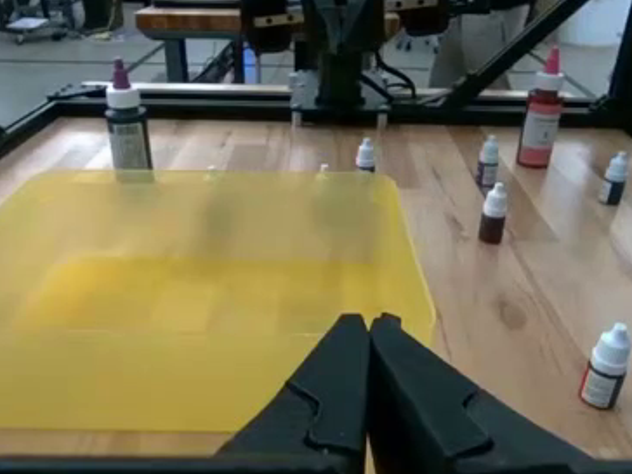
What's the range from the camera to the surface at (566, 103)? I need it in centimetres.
83.6
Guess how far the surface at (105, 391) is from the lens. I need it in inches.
10.4
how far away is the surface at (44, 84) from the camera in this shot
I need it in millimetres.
3392
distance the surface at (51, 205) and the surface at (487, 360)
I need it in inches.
12.5
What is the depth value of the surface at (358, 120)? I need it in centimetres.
81.5
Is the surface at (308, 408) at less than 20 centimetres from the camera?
yes
